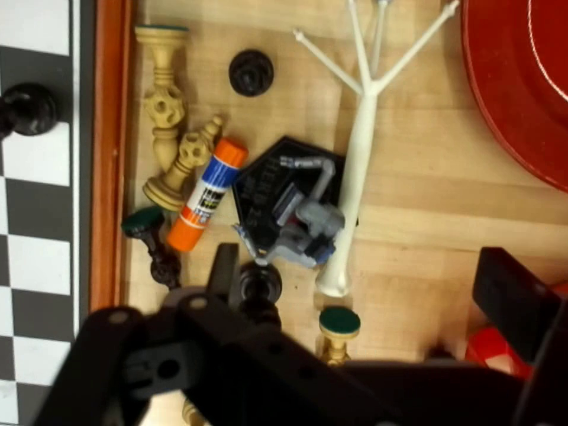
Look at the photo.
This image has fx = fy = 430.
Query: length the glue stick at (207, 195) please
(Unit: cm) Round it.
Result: 8 cm.
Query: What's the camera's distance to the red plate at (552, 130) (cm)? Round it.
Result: 28 cm.
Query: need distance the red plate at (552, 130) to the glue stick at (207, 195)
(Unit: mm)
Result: 223 mm.
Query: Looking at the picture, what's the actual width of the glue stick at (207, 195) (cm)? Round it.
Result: 2 cm.
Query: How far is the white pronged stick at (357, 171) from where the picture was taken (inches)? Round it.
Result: 10 in.
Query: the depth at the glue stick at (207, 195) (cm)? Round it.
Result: 28 cm.
